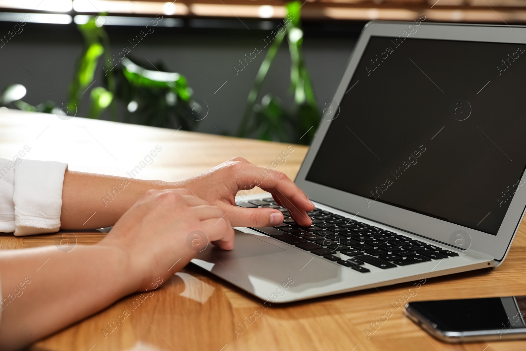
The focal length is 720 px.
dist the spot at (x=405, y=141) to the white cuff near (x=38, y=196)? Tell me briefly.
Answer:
My estimate is 42.9 cm.
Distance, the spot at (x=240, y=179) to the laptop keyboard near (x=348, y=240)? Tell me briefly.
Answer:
Estimated: 15.0 cm.
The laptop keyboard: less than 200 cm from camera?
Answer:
yes
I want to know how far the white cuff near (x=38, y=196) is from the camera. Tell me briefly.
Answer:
79.4 cm or so.
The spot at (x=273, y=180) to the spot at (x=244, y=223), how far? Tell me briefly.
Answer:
About 6.3 cm, straight-line.
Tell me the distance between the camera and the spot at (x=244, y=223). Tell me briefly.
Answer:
The camera is 79.1 cm from the spot at (x=244, y=223).
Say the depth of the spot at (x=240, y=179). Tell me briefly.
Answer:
About 83.4 cm.
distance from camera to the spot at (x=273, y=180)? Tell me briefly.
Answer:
I'd estimate 81.8 cm.
